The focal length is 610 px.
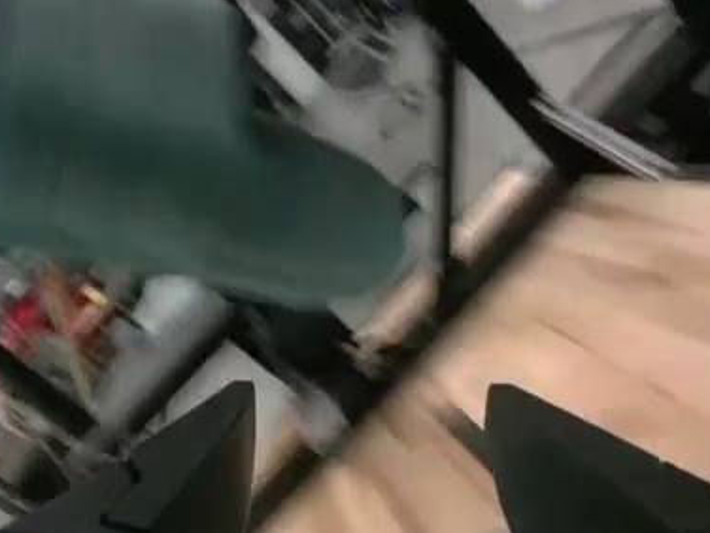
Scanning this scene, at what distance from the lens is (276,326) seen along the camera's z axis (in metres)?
0.665

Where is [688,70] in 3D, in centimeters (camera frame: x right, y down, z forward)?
(40.4, -23.7, 78.1)

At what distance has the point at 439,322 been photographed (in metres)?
0.800

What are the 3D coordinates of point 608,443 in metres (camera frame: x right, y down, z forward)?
(0.033, 0.023, 0.080)

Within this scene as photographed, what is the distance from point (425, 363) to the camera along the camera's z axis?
782 mm

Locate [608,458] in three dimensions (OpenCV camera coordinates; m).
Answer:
(0.031, 0.024, 0.076)

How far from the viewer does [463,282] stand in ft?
2.685

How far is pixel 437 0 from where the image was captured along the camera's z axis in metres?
0.696

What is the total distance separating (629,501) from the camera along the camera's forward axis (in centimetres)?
6.6

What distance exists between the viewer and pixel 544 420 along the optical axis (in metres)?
0.088

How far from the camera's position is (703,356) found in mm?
485

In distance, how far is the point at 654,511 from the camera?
2.48 inches
